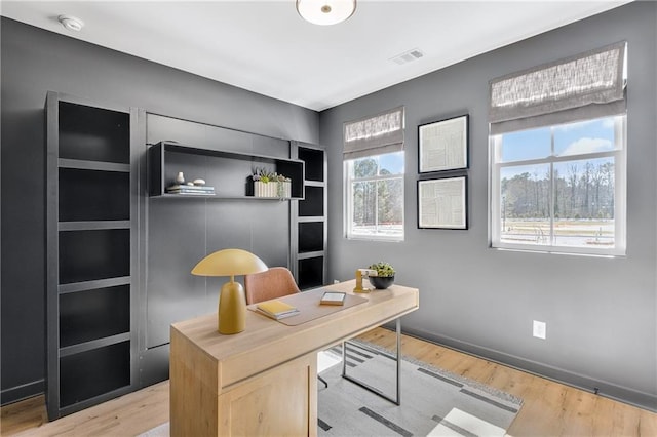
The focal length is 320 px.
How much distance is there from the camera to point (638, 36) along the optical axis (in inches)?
87.2

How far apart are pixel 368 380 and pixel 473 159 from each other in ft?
7.15

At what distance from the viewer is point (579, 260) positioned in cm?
246

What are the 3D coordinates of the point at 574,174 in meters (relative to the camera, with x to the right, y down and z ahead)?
(1.93, -0.34, 2.53)

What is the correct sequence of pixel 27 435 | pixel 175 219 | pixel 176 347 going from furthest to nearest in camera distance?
pixel 175 219 > pixel 27 435 > pixel 176 347

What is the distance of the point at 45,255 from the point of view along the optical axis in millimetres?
2168

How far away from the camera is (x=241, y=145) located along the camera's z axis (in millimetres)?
3469

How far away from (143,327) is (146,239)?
2.37 ft

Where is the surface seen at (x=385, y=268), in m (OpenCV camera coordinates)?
(0.42, 0.37, 2.37)

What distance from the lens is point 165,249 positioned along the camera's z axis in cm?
285

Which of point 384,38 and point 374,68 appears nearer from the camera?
point 384,38

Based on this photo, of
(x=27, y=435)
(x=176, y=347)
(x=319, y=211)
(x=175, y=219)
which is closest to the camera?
(x=176, y=347)

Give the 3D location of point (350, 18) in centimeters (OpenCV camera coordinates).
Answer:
(17, -149, 241)

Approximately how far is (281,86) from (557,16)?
8.42 feet

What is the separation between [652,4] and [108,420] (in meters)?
4.60

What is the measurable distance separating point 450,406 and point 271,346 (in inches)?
60.8

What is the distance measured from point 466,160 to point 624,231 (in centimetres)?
127

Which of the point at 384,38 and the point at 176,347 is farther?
the point at 384,38

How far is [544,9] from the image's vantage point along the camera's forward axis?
2.31 meters

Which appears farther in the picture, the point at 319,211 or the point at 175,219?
the point at 319,211

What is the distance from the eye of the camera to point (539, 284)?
265cm

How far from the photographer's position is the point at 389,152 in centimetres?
372

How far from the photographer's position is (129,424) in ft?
6.96
